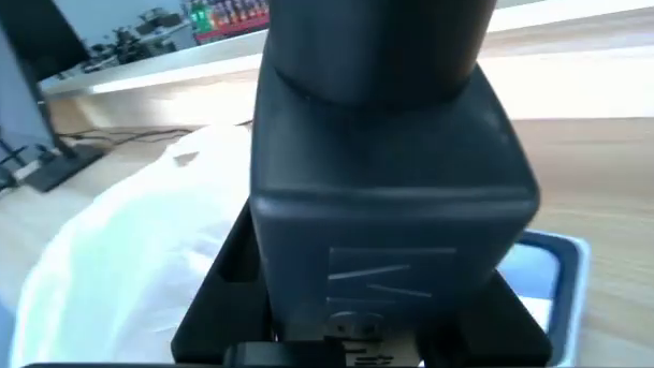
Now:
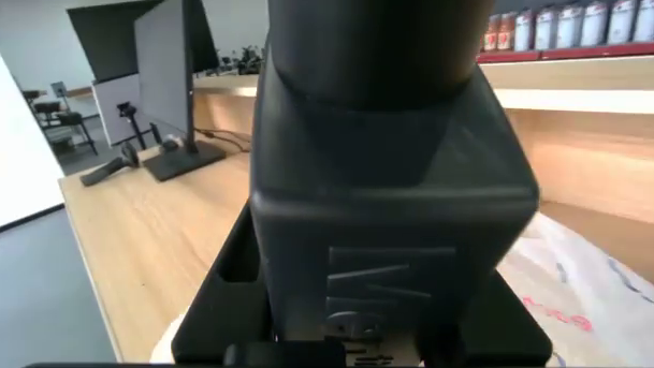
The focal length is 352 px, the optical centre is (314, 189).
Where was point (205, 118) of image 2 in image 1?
[77, 121]
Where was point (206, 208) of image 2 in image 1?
[90, 204]
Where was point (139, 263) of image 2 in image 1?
[34, 265]
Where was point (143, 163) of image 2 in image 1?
[23, 181]
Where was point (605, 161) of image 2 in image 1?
hidden
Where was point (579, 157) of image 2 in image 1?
hidden
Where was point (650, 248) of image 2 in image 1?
hidden
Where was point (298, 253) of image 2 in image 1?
on the gripper
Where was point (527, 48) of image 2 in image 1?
out of view
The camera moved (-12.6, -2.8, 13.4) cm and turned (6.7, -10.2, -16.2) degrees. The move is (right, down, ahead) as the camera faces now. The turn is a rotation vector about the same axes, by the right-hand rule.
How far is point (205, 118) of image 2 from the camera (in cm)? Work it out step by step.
Match in image 1: (77, 121)
Lens distortion: small
With the camera's turn undone = (77, 121) rotated by (-6.7, 10.2, 16.2) degrees = (182, 119)
Disparity in x = 182 − 205 = -23 px
Pixels from centre = 182 − 314 = -132 px
Depth = (focal length × move right − pixels from centre × move ahead) ÷ disparity = (352 × (-12.6) − (-132) × 13.4) ÷ (-23) = (-4435.2 − (-1768.8)) ÷ (-23) = -2666.4 ÷ (-23) = 115.9 cm
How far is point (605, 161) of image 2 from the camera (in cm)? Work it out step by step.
Match in image 1: hidden, so can't triangulate
Depth by eye ≈ 41.2 cm
